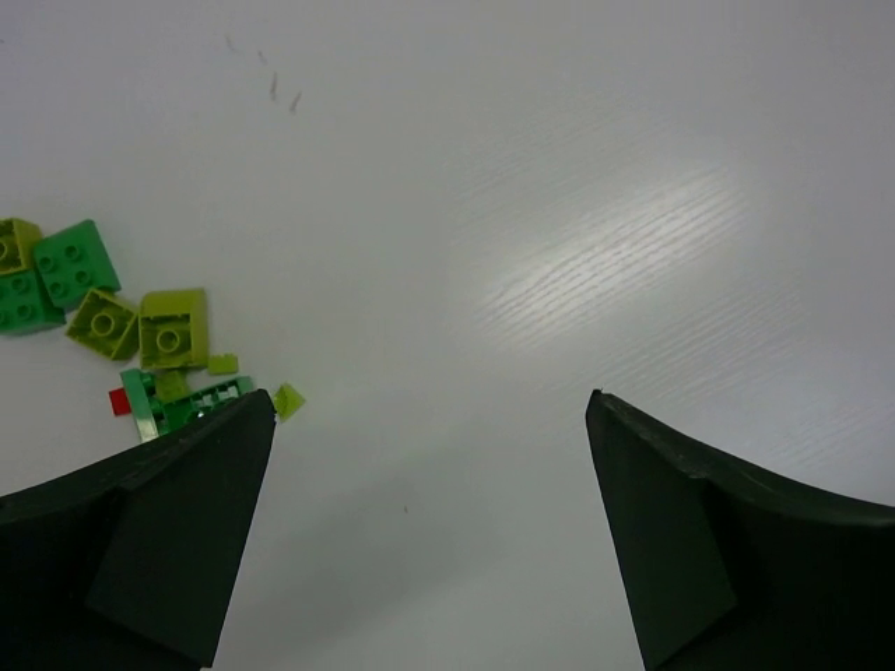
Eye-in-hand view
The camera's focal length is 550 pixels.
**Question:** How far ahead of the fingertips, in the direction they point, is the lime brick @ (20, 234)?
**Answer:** About 0.17 m.

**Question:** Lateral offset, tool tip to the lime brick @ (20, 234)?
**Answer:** 0.24 m to the left.

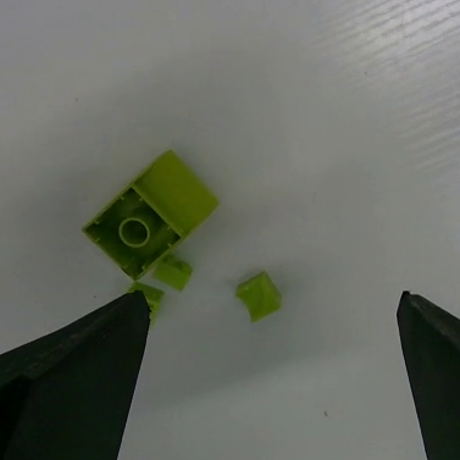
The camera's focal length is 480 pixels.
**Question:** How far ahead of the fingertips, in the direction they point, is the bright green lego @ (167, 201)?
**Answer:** About 0.06 m.

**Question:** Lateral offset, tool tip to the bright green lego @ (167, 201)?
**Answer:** 0.04 m to the left.

